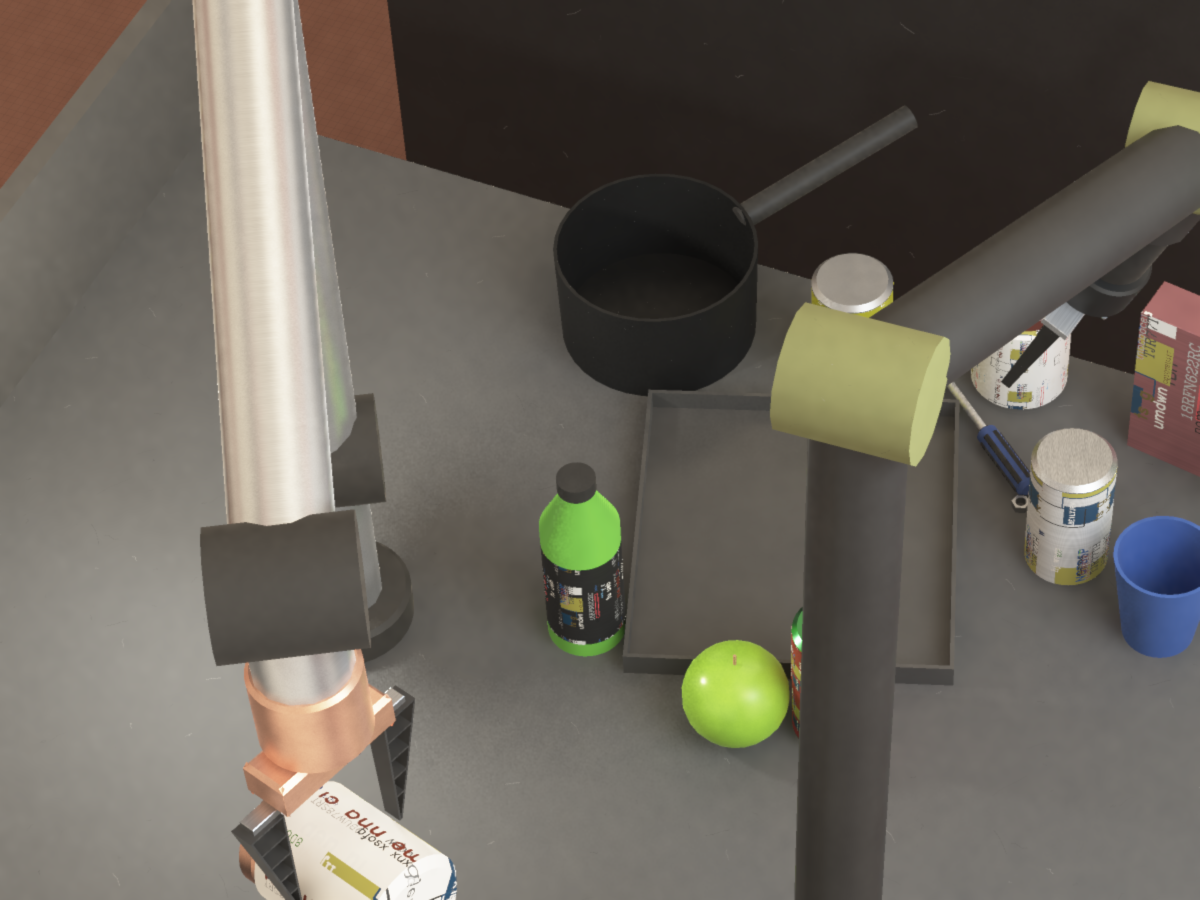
Query: If I drew a straight line from the screwdriver at pixel (x=997, y=448) to the jar at pixel (x=356, y=854), how long would it be (metres)? Just the number.
Result: 0.83
Query: Taking depth into account, what's the distance between the spot at (x=407, y=583) and the can at pixel (x=1070, y=506) (metres)? Just the number.
Result: 0.52
Query: If I drew a straight line from the bottle at pixel (x=582, y=565) to the spot at (x=329, y=715), how long would it be (metres)? Just the number.
Result: 0.59
Query: Which is farther away in this picture, the screwdriver at pixel (x=997, y=448) or the spot at (x=263, y=723)?
Result: screwdriver at pixel (x=997, y=448)
